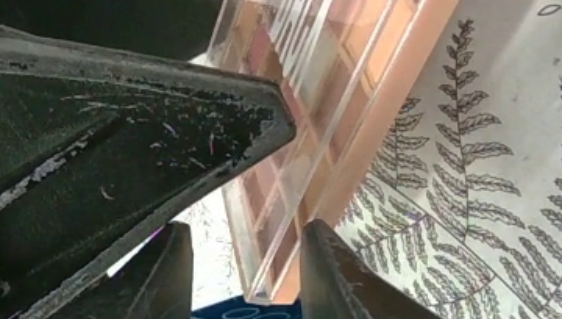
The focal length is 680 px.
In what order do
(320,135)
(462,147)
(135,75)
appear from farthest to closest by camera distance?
1. (462,147)
2. (320,135)
3. (135,75)

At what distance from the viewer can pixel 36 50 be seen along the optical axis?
0.406 feet

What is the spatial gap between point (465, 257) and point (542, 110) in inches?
1.73

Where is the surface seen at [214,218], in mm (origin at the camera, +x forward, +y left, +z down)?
(263, 26, 23)

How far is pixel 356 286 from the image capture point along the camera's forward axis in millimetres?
100

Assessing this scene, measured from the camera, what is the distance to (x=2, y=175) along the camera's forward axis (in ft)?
0.430

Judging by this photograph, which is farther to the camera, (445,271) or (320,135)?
(445,271)

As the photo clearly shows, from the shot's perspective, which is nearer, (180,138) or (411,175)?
(180,138)

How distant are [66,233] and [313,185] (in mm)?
54

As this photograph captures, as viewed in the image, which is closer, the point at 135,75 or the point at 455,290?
the point at 135,75

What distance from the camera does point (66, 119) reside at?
0.129 metres

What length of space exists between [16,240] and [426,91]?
108 mm

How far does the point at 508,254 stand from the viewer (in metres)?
0.169

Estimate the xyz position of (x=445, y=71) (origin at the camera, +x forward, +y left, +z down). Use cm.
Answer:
(17.5, -4.2, -2.3)

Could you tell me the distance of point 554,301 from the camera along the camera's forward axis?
16.2 centimetres

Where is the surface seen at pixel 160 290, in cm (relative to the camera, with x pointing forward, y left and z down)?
(9.9, 1.8, 1.9)

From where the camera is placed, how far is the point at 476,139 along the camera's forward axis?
17.1 centimetres

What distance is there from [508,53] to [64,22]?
0.448ft

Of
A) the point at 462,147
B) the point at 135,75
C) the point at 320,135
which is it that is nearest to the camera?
the point at 135,75

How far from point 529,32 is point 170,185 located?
0.290 ft

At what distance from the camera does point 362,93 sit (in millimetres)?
136

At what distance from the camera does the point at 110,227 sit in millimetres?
142
